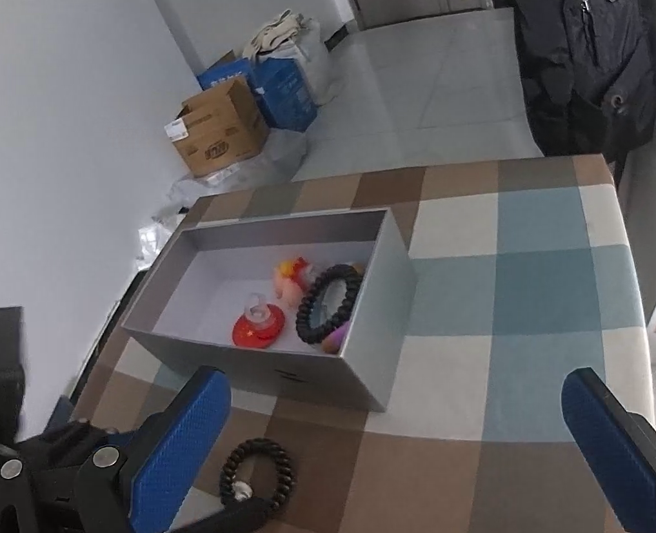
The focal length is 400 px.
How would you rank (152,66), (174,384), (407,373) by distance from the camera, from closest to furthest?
(407,373) → (174,384) → (152,66)

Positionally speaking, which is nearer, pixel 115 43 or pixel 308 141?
pixel 115 43

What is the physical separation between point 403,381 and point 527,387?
6.9 cm

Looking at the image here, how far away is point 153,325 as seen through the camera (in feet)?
0.920

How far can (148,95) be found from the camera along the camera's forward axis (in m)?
1.131

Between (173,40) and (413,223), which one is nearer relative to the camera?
(413,223)

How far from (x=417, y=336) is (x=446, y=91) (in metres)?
1.328

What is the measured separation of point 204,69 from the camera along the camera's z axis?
4.467 feet

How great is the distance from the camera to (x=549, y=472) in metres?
0.146

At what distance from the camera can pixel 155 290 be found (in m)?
0.284

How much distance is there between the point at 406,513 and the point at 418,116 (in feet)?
4.195

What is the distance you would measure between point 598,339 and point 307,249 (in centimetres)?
19.2

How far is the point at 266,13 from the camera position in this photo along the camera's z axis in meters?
1.622

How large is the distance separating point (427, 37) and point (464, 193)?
191.2cm

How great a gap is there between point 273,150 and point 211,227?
99.5 centimetres

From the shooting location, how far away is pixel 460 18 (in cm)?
186.5

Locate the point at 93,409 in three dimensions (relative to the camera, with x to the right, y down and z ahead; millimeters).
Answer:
(-223, 130, 305)

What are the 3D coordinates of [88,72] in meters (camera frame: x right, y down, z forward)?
(-0.743, -0.553, 0.927)

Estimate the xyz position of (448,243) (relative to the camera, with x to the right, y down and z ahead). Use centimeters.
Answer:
(8.4, -1.6, 26.8)

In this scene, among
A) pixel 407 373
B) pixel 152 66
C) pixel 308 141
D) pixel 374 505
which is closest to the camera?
pixel 374 505

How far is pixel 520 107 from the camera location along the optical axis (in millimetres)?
1068

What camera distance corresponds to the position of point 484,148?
100.3cm

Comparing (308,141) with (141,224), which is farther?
(308,141)
